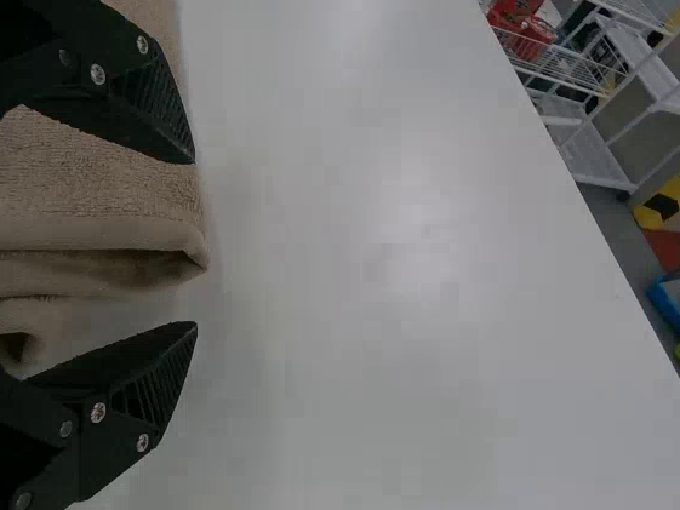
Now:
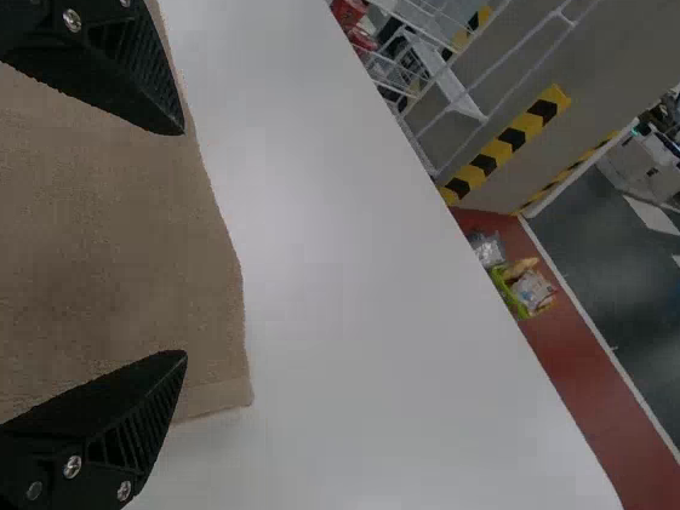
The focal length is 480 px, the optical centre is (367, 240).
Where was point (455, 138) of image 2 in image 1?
[661, 145]
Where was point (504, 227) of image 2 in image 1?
out of view
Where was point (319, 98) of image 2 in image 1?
[418, 122]
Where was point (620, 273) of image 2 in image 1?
out of view
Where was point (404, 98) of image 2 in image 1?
[593, 98]
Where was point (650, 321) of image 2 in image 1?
out of view
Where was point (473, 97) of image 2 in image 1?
out of view
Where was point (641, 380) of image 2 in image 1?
out of view
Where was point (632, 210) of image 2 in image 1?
out of view
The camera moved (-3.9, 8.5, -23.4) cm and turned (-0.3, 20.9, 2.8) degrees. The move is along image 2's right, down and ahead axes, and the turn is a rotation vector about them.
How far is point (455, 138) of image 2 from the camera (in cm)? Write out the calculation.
Match in image 1: (661, 145)
Lens distortion: small
With the camera's turn undone = (661, 145) rotated by (0.3, -20.9, -2.8) degrees = (453, 147)
Disparity in y = 147 − 138 = 9 px, too small to triangulate
Estimated depth ≈ 248.0 cm
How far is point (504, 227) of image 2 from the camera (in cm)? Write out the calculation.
Match in image 1: out of view, so can't triangulate
Estimated depth ≈ 292.6 cm
